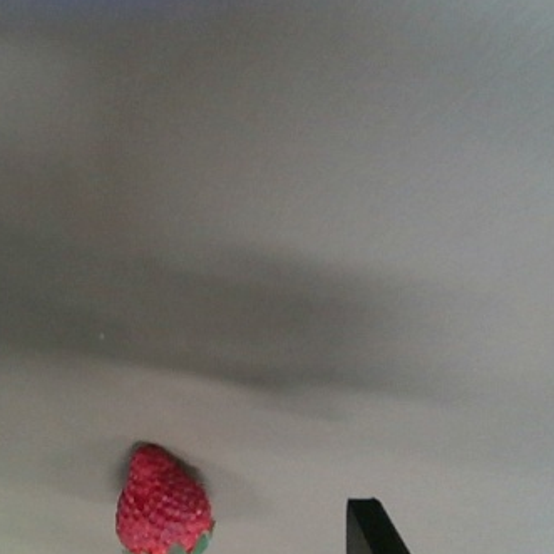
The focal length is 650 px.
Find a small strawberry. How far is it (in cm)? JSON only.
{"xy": [164, 524], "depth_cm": 20.1}
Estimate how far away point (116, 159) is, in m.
0.155
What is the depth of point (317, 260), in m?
0.165
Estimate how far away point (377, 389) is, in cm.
18.7
